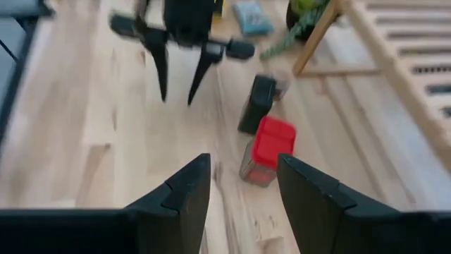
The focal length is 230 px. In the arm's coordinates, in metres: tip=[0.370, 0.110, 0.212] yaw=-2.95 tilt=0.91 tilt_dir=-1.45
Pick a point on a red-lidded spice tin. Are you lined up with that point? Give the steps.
Red-lidded spice tin: pixel (271, 143)
Going straight down, the gripper lands at: (216, 227)
Error right in the picture ≈ 0.059 m
Error up in the picture ≈ 0.083 m
Picture right, in the arm's axes = (cos(yaw), sin(yaw)) = (cos(-2.95), sin(-2.95)) = (-0.982, -0.190)
Picture up, in the arm's axes = (-sin(yaw), cos(yaw)) = (0.190, -0.982)
Move = error right · picture right + error up · picture up = 0.059 · (-0.982, -0.190) + 0.083 · (0.190, -0.982) = (-0.042, -0.093) m
Goal = tip + move = (0.370, 0.110) + (-0.042, -0.093) = (0.328, 0.017) m
Distance to move = √((-0.042)² + (-0.093)²) = 0.102 m
Lined up (within 0.02 m)? 0.102 ≥ 0.02, so no
